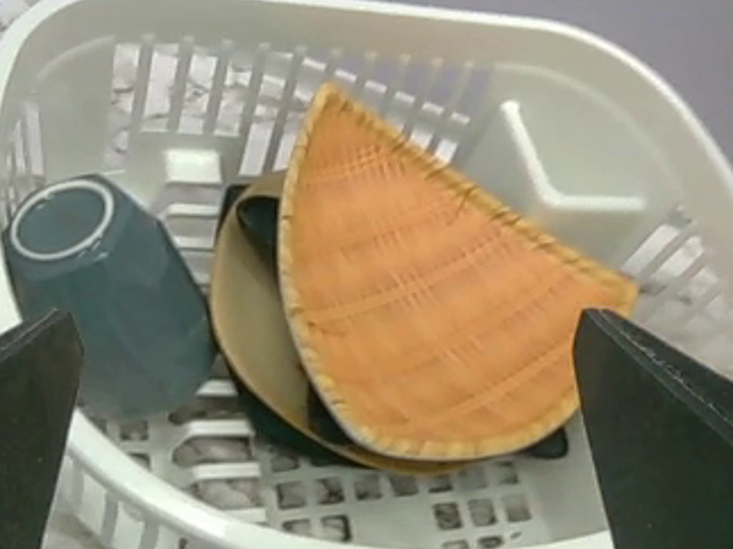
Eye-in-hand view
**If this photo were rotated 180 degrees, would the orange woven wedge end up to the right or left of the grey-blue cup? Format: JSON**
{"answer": "left"}

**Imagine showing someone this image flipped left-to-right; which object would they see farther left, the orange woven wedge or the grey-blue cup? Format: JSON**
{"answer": "the orange woven wedge"}

